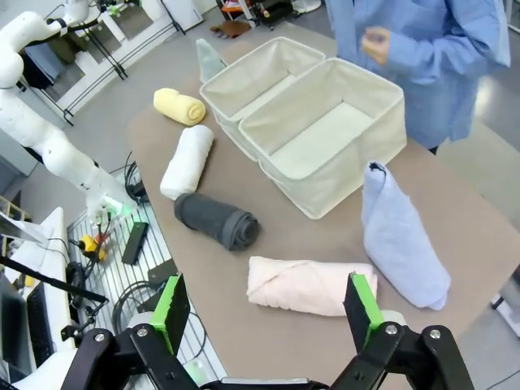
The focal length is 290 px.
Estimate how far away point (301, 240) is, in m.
0.572
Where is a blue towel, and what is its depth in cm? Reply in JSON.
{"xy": [398, 245], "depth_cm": 40.3}
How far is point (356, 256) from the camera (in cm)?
51.6
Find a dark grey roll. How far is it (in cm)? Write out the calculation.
Position in the image: (233, 227)
Endpoints: (209, 236), (223, 203)
Size in pixels = sqrt((223 - 209)^2 + (236 - 203)^2) = 36 px
True size ≈ 7.3 cm
Distance from the camera = focal length * true size / size in pixels = 290 * 7.3 / 36 = 58.8 cm
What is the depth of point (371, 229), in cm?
42.5
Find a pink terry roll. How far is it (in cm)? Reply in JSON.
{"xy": [307, 286], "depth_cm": 44.5}
